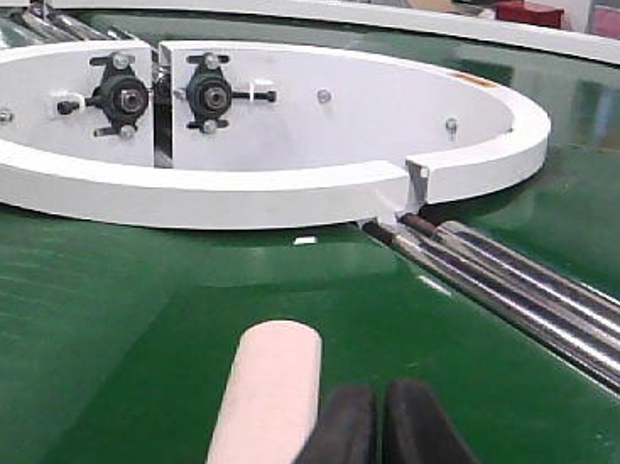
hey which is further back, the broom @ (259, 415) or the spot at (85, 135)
The spot at (85, 135).
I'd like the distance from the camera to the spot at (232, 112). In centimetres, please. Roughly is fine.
115cm.
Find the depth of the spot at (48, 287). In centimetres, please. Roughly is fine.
54cm.
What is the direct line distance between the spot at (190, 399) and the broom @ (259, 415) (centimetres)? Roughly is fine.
12cm.
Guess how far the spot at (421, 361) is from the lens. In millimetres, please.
476mm.
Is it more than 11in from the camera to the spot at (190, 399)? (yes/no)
Yes.
